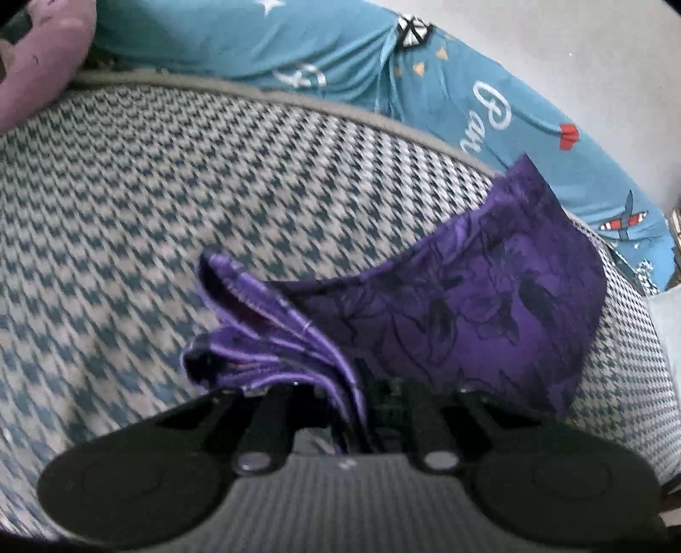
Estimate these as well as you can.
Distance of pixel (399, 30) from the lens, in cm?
Roughly 32.3 cm.
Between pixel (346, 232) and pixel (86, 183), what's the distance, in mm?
Roughly 248 mm.
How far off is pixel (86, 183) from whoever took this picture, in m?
Roughly 0.200 m.
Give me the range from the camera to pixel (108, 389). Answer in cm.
Roughly 14.0 cm.
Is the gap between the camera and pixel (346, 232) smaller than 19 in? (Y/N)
Y.
